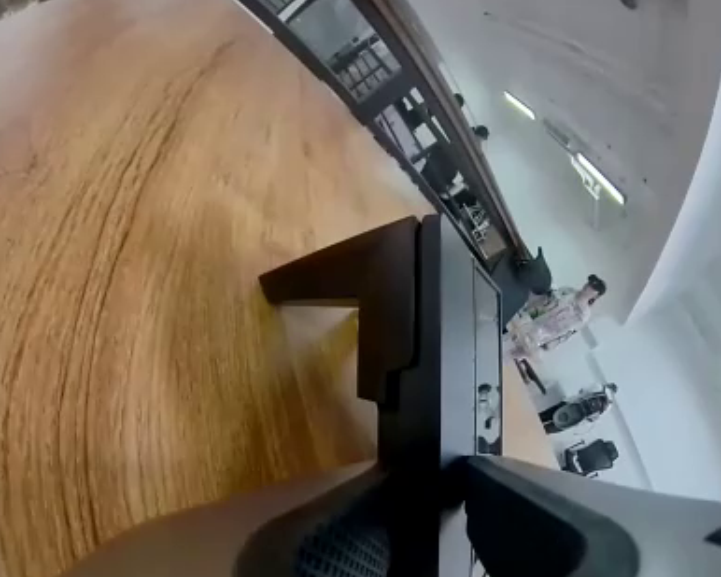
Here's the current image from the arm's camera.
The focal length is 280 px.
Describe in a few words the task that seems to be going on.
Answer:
handling a black framed object on a table
Report the depth value at the spot seen at (411, 385). (Unit: meters)
Answer:
0.09
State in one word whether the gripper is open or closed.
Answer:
closed
distance camera point (660, 318)
(Unit: meters)
Answer:
2.76
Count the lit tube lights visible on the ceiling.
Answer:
two
